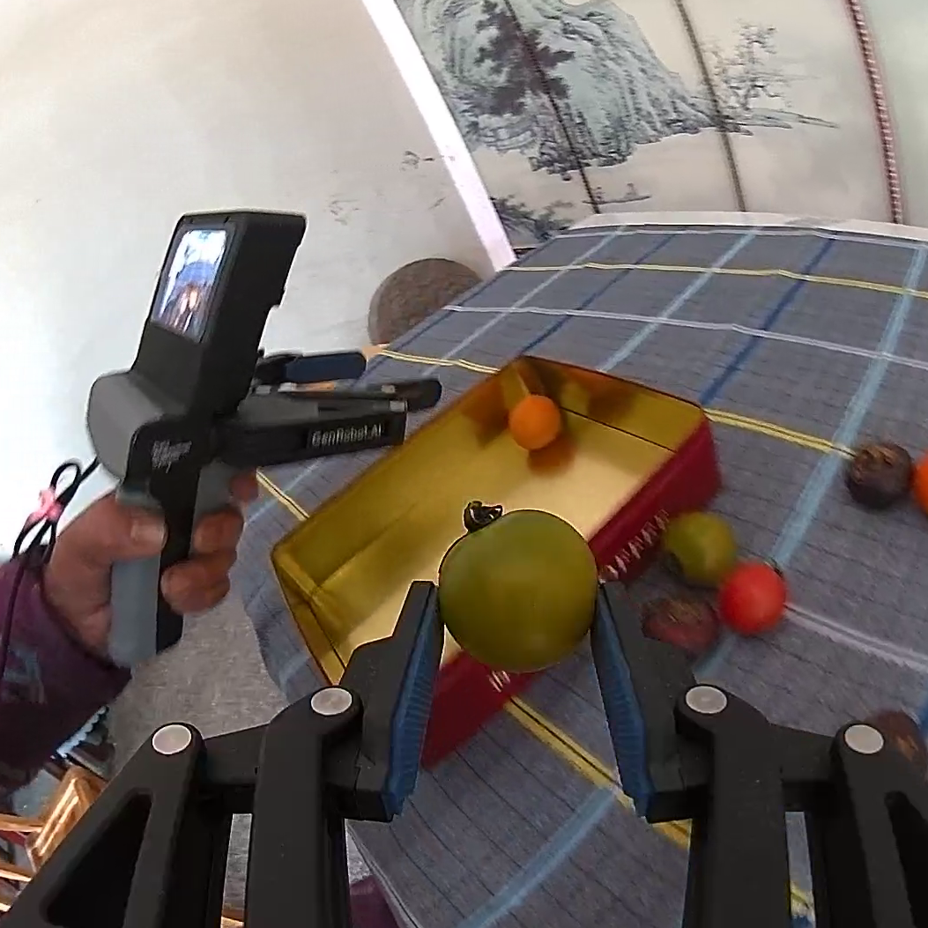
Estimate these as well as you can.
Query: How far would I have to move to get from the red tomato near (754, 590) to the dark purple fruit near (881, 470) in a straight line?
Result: 9.8 cm
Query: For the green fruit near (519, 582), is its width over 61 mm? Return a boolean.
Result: false
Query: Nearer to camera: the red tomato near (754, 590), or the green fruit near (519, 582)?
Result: the green fruit
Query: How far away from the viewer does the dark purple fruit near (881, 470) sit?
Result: 22.8 cm
